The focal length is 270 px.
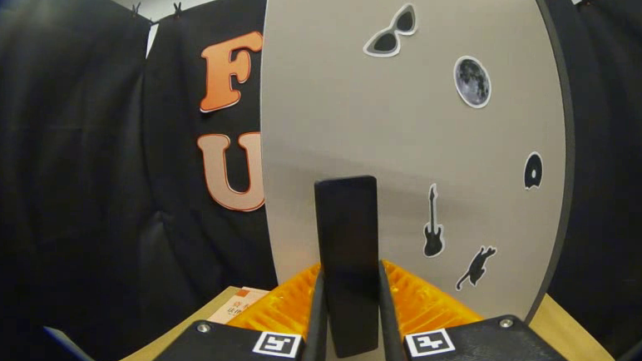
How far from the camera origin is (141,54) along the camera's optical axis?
0.925 metres

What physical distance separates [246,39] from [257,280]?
1.017 metres

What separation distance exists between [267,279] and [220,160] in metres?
0.511

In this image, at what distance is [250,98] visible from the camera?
85.3 cm

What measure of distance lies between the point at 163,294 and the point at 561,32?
1.986 m

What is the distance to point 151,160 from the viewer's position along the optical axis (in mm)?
947

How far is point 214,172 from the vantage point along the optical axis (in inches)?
35.96

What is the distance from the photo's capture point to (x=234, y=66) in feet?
2.840

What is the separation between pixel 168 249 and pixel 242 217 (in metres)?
0.391

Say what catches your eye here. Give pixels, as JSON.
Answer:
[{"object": "guitar", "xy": [432, 222]}, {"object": "handle", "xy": [347, 255]}, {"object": "moon", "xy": [472, 81]}, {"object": "cabinet door", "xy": [399, 131]}]

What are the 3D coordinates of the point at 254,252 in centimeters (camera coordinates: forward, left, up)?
(92.4, 23.8, -29.5)

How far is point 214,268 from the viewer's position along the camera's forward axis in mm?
987

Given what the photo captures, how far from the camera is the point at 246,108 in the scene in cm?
85.9

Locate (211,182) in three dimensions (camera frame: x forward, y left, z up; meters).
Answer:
(0.922, 0.391, -0.017)

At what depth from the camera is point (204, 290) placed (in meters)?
0.989
